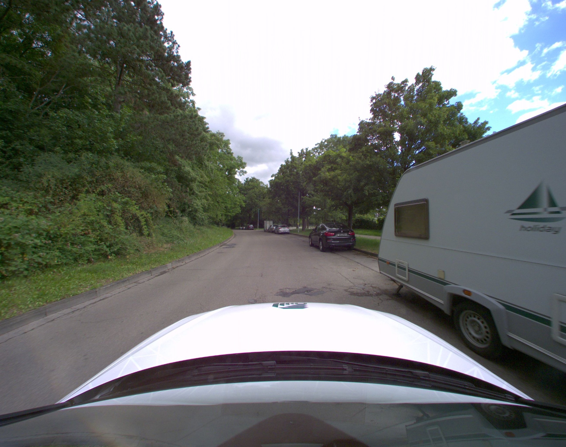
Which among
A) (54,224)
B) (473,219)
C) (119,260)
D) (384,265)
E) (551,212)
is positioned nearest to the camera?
(551,212)

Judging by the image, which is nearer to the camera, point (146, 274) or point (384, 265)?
point (384, 265)

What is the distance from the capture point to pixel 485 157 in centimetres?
230

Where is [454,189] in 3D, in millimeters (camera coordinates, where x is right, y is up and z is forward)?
(2151, 419, 2712)

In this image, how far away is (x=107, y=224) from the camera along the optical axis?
6899mm

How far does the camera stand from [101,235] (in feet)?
22.3

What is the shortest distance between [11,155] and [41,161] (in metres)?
1.47

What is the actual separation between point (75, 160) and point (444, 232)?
10959 mm

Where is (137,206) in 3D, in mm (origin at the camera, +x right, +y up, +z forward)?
(-5250, 553, 7447)

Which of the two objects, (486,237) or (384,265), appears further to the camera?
(384,265)

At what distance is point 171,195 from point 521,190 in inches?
427

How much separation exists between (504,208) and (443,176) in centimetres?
90

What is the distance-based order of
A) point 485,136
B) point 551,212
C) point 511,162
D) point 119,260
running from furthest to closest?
point 119,260 → point 485,136 → point 511,162 → point 551,212

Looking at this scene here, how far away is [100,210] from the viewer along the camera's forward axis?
6.93m

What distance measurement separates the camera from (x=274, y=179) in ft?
105

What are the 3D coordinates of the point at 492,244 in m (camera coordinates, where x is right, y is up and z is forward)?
(2.17, -0.23, 2.24)

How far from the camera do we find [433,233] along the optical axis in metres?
3.11

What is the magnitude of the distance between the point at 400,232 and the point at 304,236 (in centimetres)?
2110

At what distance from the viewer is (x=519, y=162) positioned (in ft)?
6.49

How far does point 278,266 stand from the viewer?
311 inches

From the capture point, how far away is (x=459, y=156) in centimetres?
263

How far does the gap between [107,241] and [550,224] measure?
9274 mm

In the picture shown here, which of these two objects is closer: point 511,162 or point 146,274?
point 511,162
